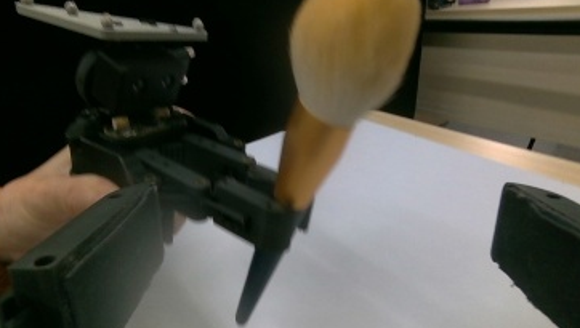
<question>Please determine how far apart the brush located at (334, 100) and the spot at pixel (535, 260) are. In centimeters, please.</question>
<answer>around 7.3 centimeters</answer>
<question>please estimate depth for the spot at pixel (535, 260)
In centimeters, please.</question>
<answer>around 7.8 centimeters</answer>
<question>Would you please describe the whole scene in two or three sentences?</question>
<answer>A person's hand on the left is beside a black mechanical device, with a fluffy, pale-tipped brush in front of it. Below is a plain white surface with a light wood-coloured edge, and dark gripper jaws reach in from both sides. The background is dark on the left, with a pale shelf-like structure on the right.</answer>
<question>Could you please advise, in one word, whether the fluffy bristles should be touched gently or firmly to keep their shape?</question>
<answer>Gently</answer>
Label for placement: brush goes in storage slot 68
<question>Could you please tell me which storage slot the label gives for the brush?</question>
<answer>Slot 68</answer>
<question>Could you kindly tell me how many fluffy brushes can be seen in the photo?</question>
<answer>One brush</answer>
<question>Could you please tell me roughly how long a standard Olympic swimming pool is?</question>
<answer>50 metres</answer>
